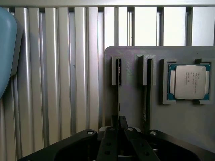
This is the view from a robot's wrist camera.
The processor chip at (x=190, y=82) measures 0.051 m across.
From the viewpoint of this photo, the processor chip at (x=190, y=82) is 0.162 m away.
